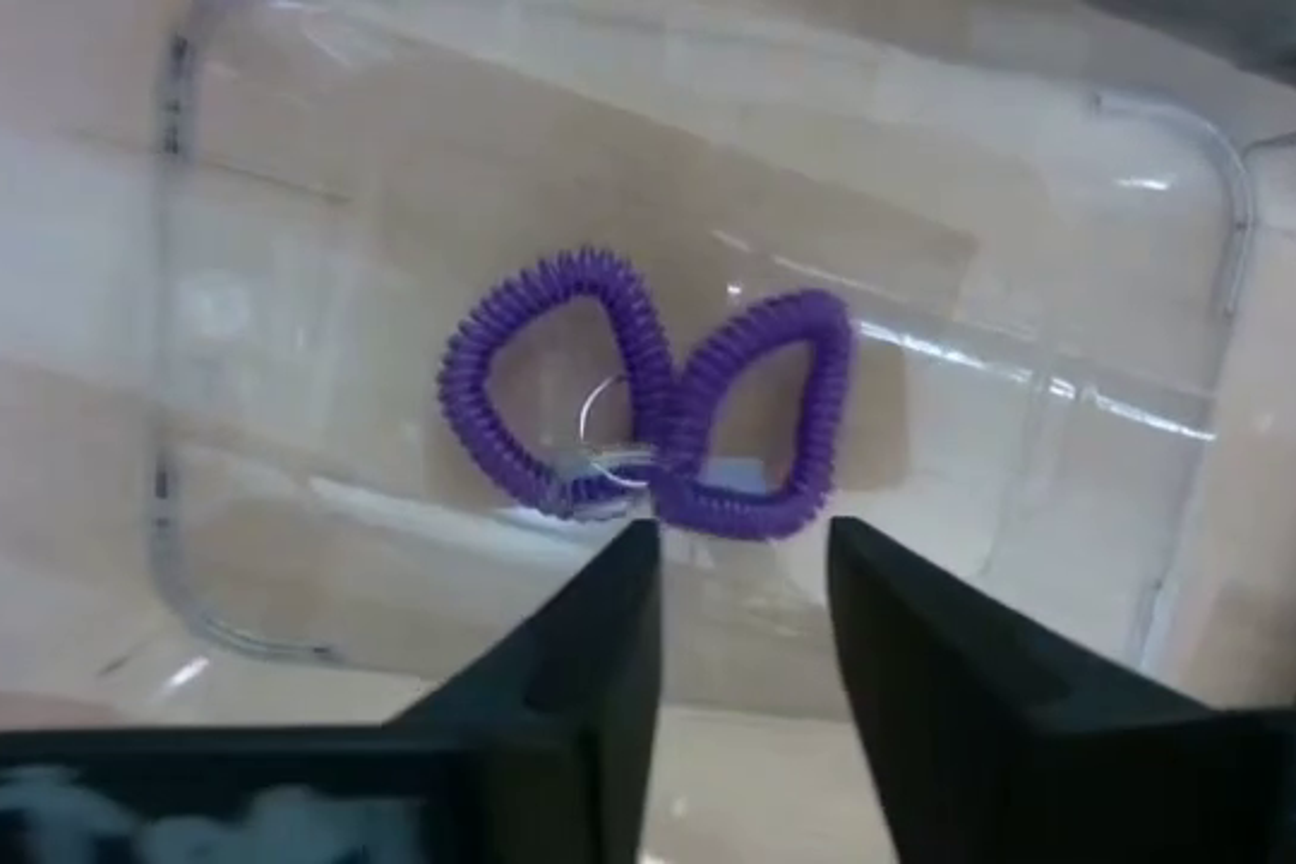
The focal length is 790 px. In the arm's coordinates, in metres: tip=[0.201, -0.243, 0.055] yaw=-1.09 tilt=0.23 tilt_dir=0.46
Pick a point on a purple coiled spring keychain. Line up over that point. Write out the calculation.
Purple coiled spring keychain: pixel (639, 421)
Spot straight below the gripper: (735, 485)
Offset right in the picture ≈ -0.020 m
Offset up in the picture ≈ 0.014 m
Picture right, in the arm's axes = (cos(yaw), sin(yaw)) = (cos(-1.09), sin(-1.09)) = (0.462, -0.887)
Picture up, in the arm's axes = (-sin(yaw), cos(yaw)) = (0.887, 0.462)
Move = offset right * picture right + offset up * picture up = -0.020 * (0.462, -0.887) + 0.014 * (0.887, 0.462) = (0.003, 0.024) m
Target = tip + move = (0.201, -0.243) + (0.003, 0.024) = (0.204, -0.219) m
Length of the move = sqrt(0.003^2 + 0.024^2) = 0.024 m
Lined up before the move (within 0.02 m)? 0.024 >= 0.02, so no
